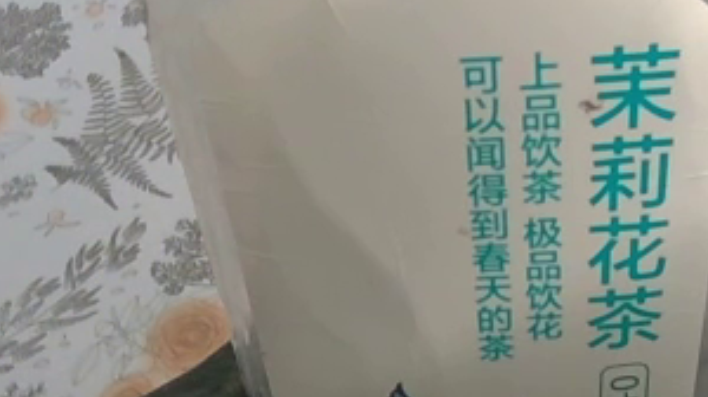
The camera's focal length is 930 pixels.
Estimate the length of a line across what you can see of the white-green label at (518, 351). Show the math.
Physical size ~ 4.5 cm
Edges: (256, 317), (696, 375)
Apparent size = sqrt((696 - 256)**2 + (375 - 317)**2) = 444 px
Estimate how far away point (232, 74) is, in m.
0.078
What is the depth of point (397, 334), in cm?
8.9
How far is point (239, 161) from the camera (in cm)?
8.3
